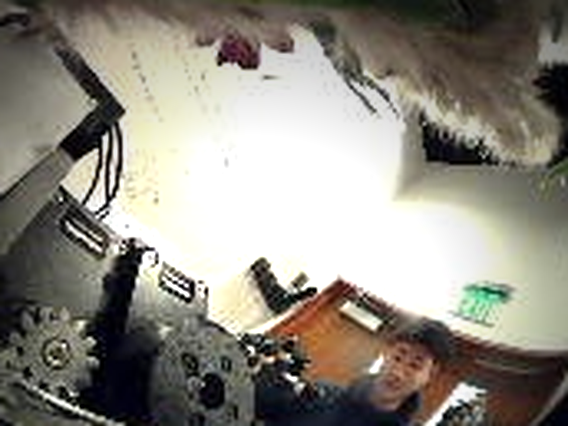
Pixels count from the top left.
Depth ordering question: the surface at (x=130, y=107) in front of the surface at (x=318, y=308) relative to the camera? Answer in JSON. {"answer": true}
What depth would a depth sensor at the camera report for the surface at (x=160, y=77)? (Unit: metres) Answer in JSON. {"answer_m": 0.828}
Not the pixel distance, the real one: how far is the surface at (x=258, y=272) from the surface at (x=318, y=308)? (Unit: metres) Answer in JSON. {"answer_m": 0.467}
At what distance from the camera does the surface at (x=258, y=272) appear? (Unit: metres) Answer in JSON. {"answer_m": 1.390}
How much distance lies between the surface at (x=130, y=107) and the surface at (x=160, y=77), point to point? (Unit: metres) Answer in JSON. {"answer_m": 0.181}
